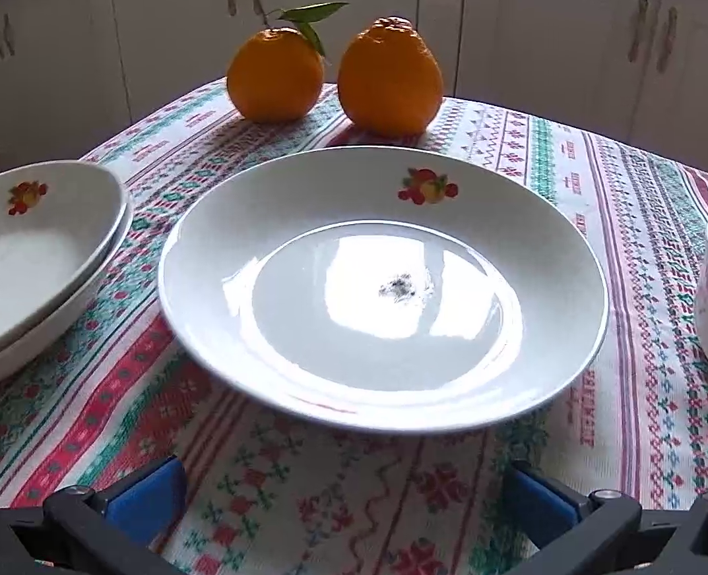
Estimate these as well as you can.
<question>Quick one: depth of pixel 311,428?</question>
<answer>about 16.3cm</answer>
<question>What depth does the camera see pixel 76,233 at?</question>
<answer>about 24.6cm</answer>
<question>What is the distance between the camera and pixel 462,463?</question>
<answer>about 15.4cm</answer>
<question>What's the depth of the patterned tablecloth @ 296,516 in this frame?</question>
<answer>about 13.7cm</answer>
<question>Next: the single plate @ 383,292 or pixel 393,370, which is closer to the camera?</question>
<answer>pixel 393,370</answer>
